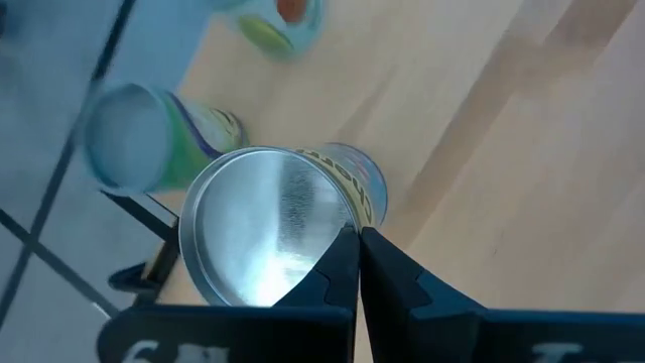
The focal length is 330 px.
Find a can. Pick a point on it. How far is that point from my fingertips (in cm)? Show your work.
Where the fingertips would meet: pixel (355, 242), depth ≈ 11.0 cm
Can: pixel (153, 136), depth ≈ 17.7 cm
Forward = object depth - fingertip depth = 17.7 - 11.0 = 6.7 cm
Right of the fingertips ≈ -10.3 cm
Down from the fingertips ≈ -4.5 cm
Straight-line distance = sqrt(forward^2 + right^2 + down^2) = sqrt(6.7^2 + (-10.3)^2 + (-4.5)^2) = 13.1 cm
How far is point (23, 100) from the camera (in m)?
1.683
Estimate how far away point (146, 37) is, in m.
1.458
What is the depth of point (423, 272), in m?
0.073
